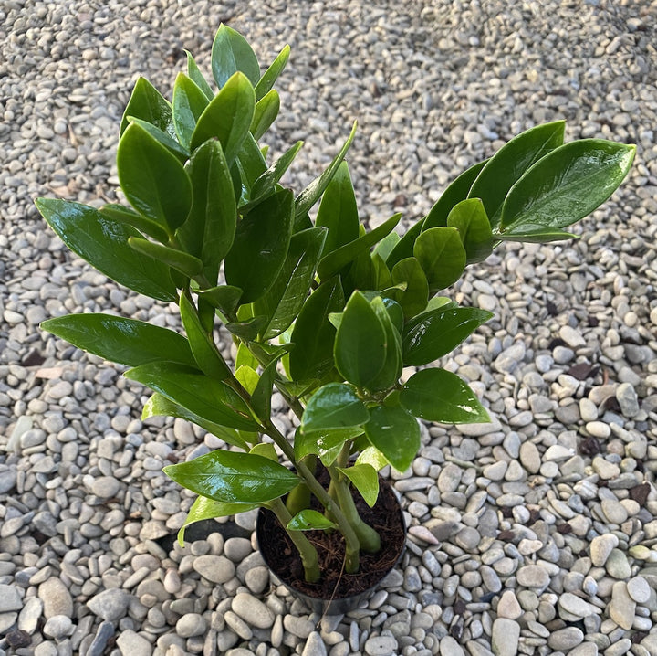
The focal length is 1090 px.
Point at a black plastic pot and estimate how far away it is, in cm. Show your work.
Location: (336, 598)
Edge pixels: (268, 566), (401, 555)
Span in the image = sqrt((401 - 268)^2 + (566 - 555)^2) = 133 px
Actual span: about 11.5 cm
Distance from the camera = focal length * actual span / span in the image = 1090 * 11.5 / 133 = 94.2 cm
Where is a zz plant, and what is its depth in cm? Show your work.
Location: (301, 290)
Edge pixels: (46, 322), (570, 236)
Span in the image = sqrt((570 - 46)^2 + (322 - 236)^2) = 531 px
Actual span: about 32.0 cm
Distance from the camera = focal length * actual span / span in the image = 1090 * 32.0 / 531 = 65.7 cm
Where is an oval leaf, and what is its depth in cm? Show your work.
Location: (107, 248)
Edge pixels: (37, 198), (176, 297)
Span in the image = sqrt((176 - 37)^2 + (297 - 198)^2) = 171 px
Actual span: about 10.2 cm
Distance from the camera = focal length * actual span / span in the image = 1090 * 10.2 / 171 = 65.0 cm
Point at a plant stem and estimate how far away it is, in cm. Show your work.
Location: (298, 543)
Edge pixels: (275, 499), (318, 579)
Span in the image = sqrt((318 - 275)^2 + (579 - 499)^2) = 91 px
Actual span: about 7.3 cm
Distance from the camera = focal length * actual span / span in the image = 1090 * 7.3 / 91 = 87.4 cm
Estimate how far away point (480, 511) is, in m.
1.053
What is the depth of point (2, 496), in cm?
106.3
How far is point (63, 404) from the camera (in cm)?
115.3
